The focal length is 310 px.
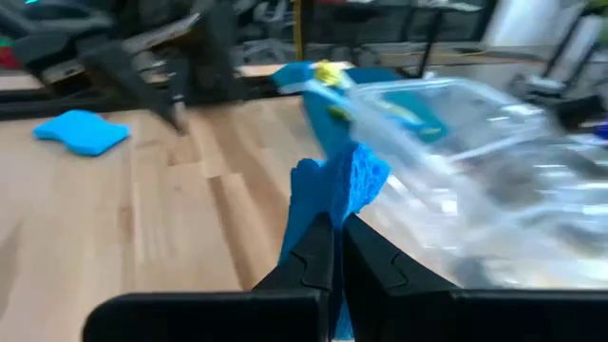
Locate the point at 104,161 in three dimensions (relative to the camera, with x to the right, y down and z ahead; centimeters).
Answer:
(-27.8, -1.2, 41.1)

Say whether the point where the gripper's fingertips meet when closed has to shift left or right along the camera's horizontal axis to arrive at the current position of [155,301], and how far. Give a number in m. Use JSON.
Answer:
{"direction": "left", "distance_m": 0.028}

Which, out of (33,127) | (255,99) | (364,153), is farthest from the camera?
(255,99)

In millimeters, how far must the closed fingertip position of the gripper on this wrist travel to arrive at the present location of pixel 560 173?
173

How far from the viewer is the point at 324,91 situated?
50.3 cm

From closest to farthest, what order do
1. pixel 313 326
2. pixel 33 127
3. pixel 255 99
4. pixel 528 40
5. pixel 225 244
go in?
pixel 313 326
pixel 225 244
pixel 33 127
pixel 255 99
pixel 528 40

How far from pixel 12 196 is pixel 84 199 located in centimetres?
7.4

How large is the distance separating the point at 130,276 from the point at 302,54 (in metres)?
2.62

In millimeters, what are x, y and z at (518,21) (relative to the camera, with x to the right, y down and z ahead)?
(2806, -2024, 4107)

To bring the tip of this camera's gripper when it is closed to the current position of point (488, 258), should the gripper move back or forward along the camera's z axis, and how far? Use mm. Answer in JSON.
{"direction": "forward", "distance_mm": 128}

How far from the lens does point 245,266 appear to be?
309 millimetres

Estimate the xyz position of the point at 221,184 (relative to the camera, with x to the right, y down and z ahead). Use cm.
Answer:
(-11.6, 1.8, 40.3)

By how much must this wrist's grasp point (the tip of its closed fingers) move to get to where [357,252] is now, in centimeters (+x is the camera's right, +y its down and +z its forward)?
(0.1, 0.1, -3.4)

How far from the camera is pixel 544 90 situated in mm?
3173

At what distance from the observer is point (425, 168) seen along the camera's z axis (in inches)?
8.95

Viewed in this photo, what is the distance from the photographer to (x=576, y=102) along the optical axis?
9.37 inches

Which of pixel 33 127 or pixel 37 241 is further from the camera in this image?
pixel 33 127

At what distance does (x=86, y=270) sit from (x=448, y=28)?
4948 mm

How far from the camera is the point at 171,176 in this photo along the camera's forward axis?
1.328 feet

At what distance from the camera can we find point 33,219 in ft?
1.06

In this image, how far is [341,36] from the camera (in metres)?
3.37

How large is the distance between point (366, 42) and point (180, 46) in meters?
3.65

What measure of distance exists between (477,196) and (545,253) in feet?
0.15

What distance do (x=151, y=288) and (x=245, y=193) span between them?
0.15 m

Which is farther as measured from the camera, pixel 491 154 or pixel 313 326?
pixel 491 154

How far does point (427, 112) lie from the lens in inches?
15.27
